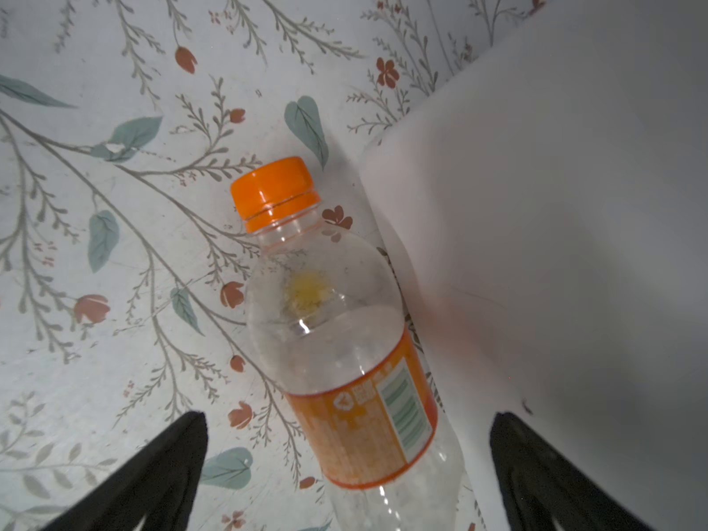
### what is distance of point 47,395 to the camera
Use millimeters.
~117 millimeters

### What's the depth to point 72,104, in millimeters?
~112 millimeters

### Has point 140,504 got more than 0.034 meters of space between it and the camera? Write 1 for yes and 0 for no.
1

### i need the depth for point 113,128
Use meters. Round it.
~0.12 meters

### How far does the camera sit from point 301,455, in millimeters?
~158 millimeters

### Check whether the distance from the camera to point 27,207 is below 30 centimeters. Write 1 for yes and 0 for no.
1

